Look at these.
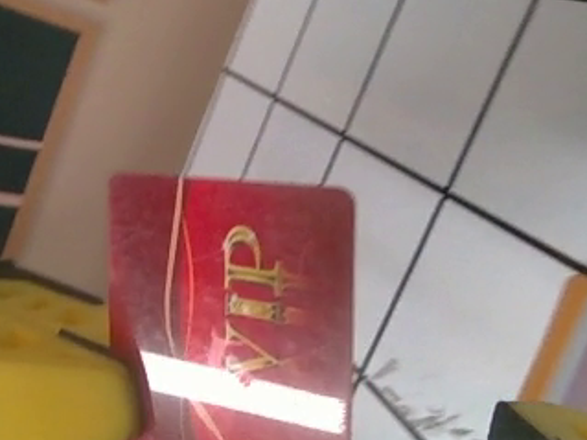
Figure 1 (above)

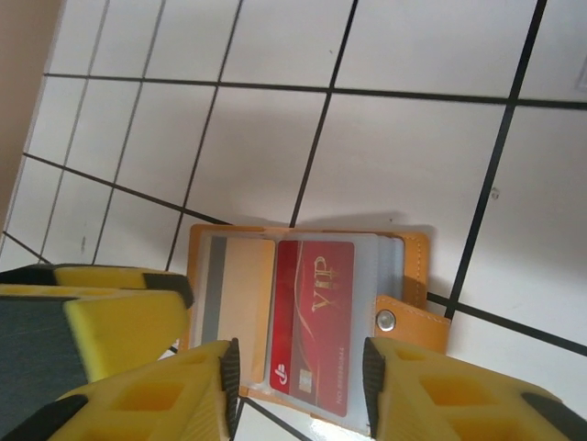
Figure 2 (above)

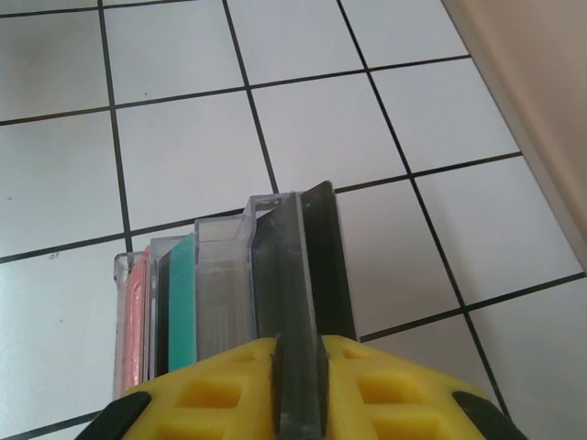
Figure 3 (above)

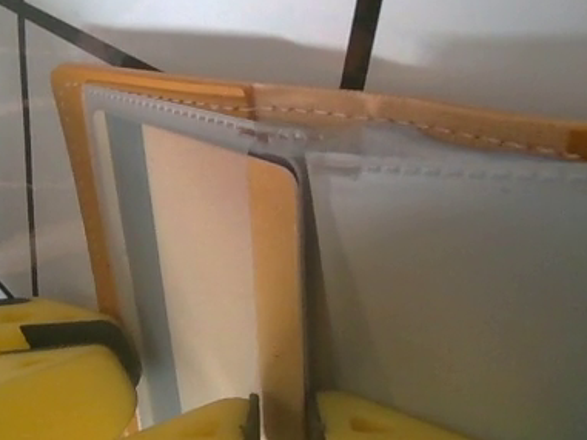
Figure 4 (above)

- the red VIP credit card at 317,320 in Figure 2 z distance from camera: 19 cm
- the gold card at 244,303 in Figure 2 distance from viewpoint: 22 cm
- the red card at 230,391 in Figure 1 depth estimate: 13 cm
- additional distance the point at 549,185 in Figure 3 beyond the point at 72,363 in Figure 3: 7 cm
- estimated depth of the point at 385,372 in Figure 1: 36 cm
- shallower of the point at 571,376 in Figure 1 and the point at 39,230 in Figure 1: the point at 571,376 in Figure 1
